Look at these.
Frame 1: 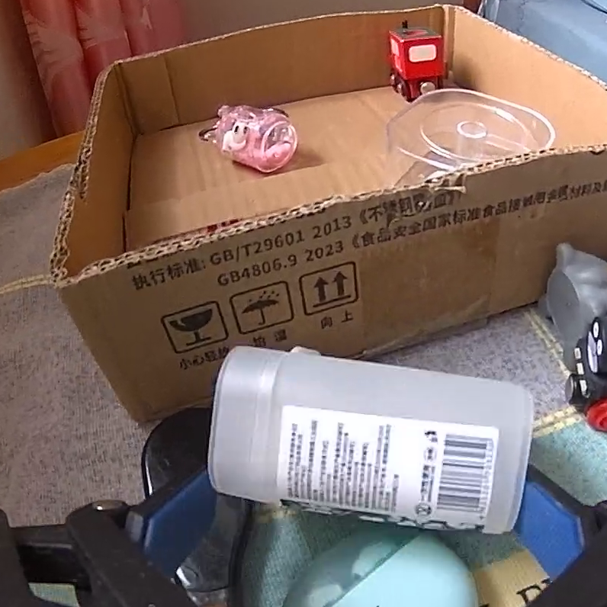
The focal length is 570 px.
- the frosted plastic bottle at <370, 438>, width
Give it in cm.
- Approx. 3.8 centimetres
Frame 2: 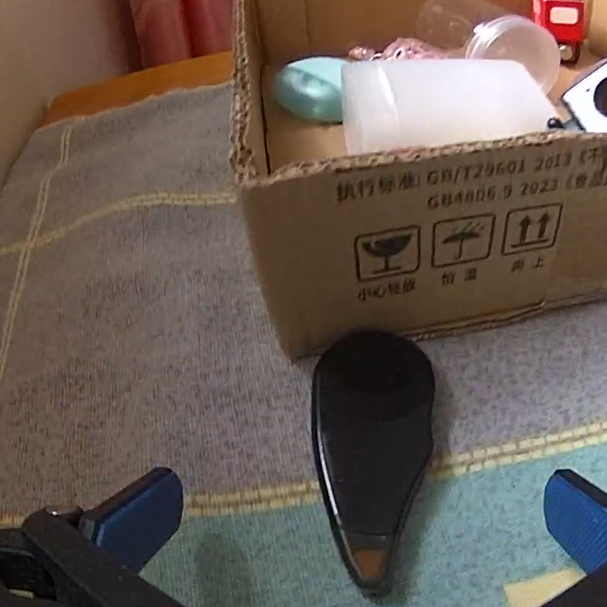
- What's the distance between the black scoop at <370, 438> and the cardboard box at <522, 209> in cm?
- Approx. 8.5 centimetres
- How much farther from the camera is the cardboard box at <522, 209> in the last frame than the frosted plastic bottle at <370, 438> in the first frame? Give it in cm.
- 3.7 centimetres
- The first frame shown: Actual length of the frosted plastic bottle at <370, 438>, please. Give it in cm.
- Approx. 7.8 centimetres
